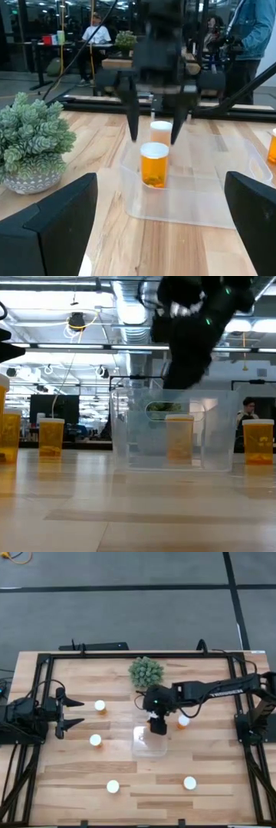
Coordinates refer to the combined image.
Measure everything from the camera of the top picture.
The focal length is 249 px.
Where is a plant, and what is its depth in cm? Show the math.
Pixel: (17, 142)
Edges: (1, 183), (28, 102)
Size in pixels = √((28 - 1)² + (183 - 102)²) = 85 px
Actual size ≈ 12.2 cm
Distance = focal length × actual size / size in pixels = 249 × 12.2 / 85 = 35.7 cm
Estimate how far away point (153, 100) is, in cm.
82.3
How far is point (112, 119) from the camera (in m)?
0.75
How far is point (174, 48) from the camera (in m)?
0.30
